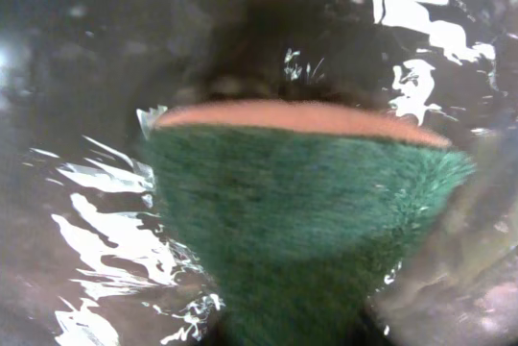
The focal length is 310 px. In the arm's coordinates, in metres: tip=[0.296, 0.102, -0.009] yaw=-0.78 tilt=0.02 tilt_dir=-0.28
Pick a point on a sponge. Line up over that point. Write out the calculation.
Sponge: at (300, 208)
Going straight down, the gripper lands at: (291, 284)
Gap right in the image ≈ 0.002 m
Gap up in the image ≈ 0.037 m
Image right, in the arm's axes = (cos(yaw), sin(yaw)) = (cos(-0.78), sin(-0.78)) = (0.711, -0.703)
Image up, in the arm's axes = (-sin(yaw), cos(yaw)) = (0.703, 0.711)
Move = gap right · image right + gap up · image up = 0.002 · (0.711, -0.703) + 0.037 · (0.703, 0.711) = (0.027, 0.025) m
New position = tip + move = (0.296, 0.102) + (0.027, 0.025) = (0.323, 0.127) m
Length of the move = √(0.027² + 0.025²) = 0.037 m
Lined up before the move (within 0.02 m)? 0.037 ≥ 0.02, so no
